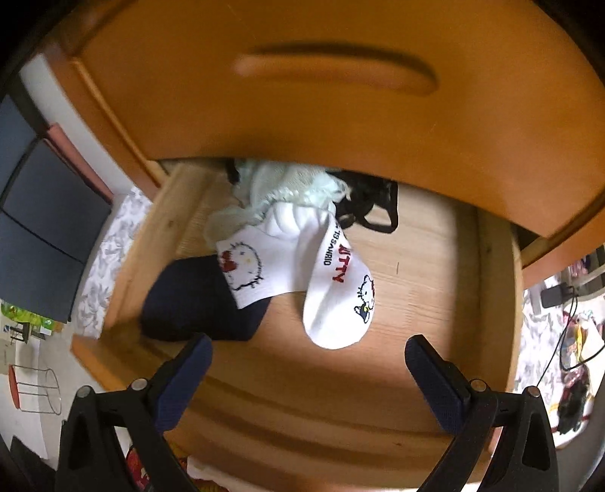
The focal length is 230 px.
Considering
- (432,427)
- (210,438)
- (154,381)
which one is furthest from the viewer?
(432,427)

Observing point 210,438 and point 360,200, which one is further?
point 360,200

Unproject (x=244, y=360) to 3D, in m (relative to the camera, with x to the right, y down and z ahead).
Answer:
(-0.057, 0.087, 0.198)

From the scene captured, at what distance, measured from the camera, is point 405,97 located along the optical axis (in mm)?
80

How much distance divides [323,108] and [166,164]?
0.644 feet

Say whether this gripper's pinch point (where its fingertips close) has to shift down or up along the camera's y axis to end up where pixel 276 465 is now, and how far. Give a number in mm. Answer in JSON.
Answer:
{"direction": "down", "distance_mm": 96}

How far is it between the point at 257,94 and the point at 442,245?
0.226 m

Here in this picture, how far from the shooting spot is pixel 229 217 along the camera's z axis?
0.227 m

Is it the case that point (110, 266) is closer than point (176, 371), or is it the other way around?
point (176, 371)

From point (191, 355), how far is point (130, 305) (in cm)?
15.7

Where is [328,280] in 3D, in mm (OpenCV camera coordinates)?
(17, 11, 179)

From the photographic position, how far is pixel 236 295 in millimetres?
197

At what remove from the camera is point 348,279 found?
179 mm

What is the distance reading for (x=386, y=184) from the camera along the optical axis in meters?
0.219

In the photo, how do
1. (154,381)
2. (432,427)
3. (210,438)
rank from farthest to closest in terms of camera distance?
(432,427) > (210,438) > (154,381)

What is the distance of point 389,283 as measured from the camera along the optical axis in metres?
0.214

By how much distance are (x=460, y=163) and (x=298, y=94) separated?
9.6cm

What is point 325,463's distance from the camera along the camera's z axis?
12.2 cm

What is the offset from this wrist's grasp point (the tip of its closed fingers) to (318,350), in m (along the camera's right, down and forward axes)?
(0.010, 0.038, 0.069)

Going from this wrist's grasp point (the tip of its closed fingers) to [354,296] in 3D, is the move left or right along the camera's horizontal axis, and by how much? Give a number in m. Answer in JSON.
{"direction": "right", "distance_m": 0.037}

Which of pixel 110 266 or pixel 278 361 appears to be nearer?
pixel 278 361

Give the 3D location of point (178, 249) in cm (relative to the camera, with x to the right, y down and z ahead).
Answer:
(-14.9, -2.0, 24.1)

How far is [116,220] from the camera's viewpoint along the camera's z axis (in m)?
0.510

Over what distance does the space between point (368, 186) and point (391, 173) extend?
0.092 metres

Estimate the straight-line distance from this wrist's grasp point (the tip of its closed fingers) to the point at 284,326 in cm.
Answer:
8.3

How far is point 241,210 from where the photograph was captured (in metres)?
0.226

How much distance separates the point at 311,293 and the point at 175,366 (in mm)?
119
